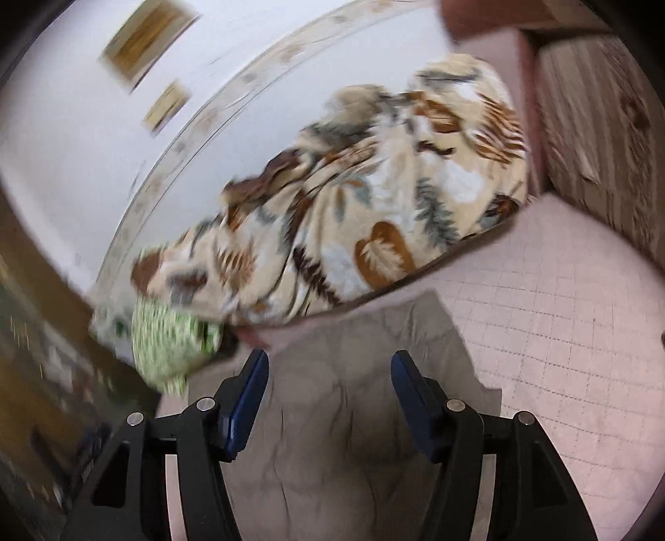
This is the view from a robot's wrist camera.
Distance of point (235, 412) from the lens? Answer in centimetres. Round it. I'd say 7 centimetres.
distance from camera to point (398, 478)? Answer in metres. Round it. 0.18 metres from the camera.
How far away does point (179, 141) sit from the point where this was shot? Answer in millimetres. Around 592 millimetres.
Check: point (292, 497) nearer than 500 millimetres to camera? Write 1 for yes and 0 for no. 1
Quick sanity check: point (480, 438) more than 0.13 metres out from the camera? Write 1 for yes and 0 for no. 0
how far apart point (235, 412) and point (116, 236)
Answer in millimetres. That's roughly 1140 millimetres.
